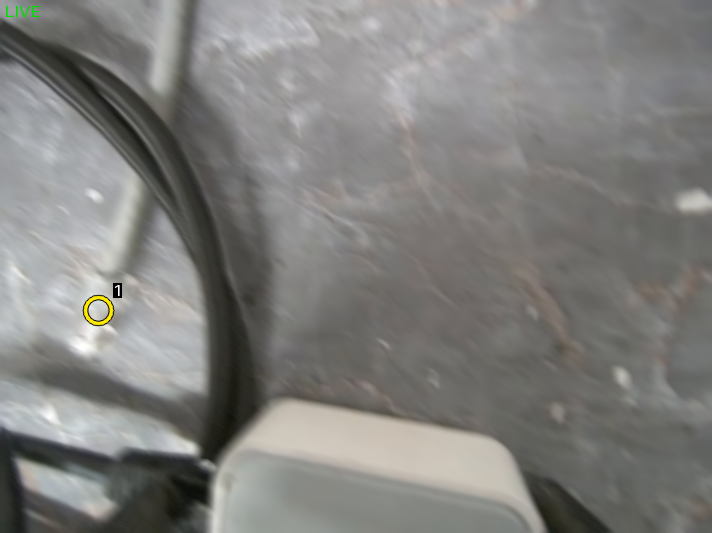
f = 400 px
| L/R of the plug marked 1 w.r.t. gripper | left |
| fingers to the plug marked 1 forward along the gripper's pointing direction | 1.7 inches |
